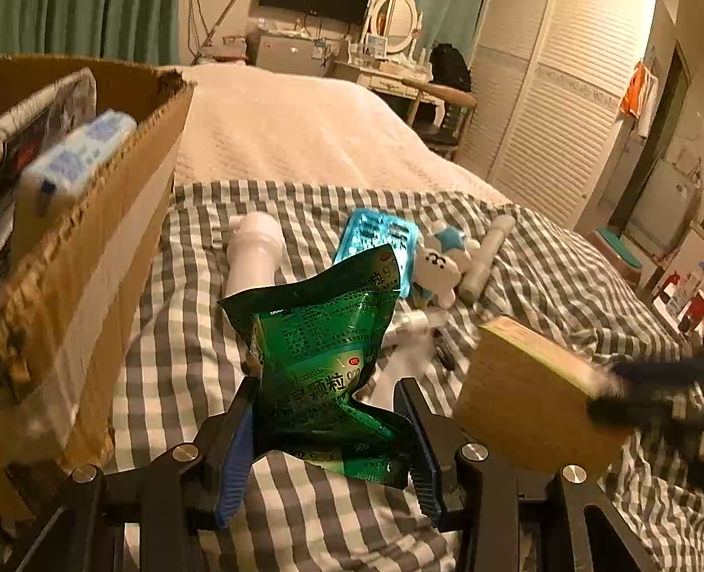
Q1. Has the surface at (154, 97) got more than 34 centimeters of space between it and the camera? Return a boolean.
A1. False

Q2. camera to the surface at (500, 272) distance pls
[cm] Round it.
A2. Approx. 32 centimeters.

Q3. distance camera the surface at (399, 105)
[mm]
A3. Approx. 2084 millimeters.

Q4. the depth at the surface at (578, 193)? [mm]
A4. Approx. 1797 millimeters.

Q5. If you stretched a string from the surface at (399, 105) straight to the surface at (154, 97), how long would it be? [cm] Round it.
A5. Approx. 219 centimeters.

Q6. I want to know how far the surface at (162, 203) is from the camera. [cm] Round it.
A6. Approx. 21 centimeters.

